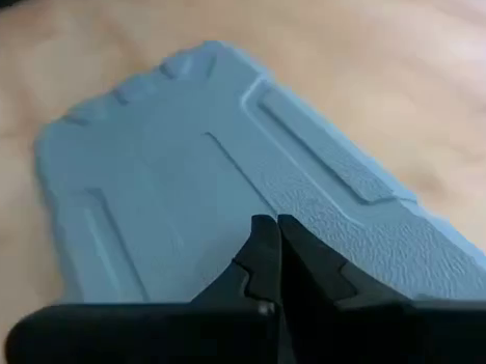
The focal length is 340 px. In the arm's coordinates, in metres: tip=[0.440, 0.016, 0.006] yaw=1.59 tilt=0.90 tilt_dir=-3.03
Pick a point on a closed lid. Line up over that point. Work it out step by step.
Closed lid: at (228, 215)
Going straight down, the gripper lands at: (285, 253)
Gap right in the picture ≈ -0.019 m
Gap up in the picture ≈ 0.010 m
Picture right, in the arm's axes = (cos(yaw), sin(yaw)) = (cos(1.59), sin(1.59)) = (-0.019, 1.000)
Picture up, in the arm's axes = (-sin(yaw), cos(yaw)) = (-1.000, -0.019)
Move = gap right * picture right + gap up * picture up = -0.019 * (-0.019, 1.000) + 0.010 * (-1.000, -0.019) = (-0.010, -0.019) m
Target = tip + move = (0.440, 0.016) + (-0.010, -0.019) = (0.430, -0.003) m
Length of the move = sqrt((-0.010)^2 + (-0.019)^2) = 0.021 m
Lined up to begin with (within 0.02 m)? 0.021 >= 0.02, so no
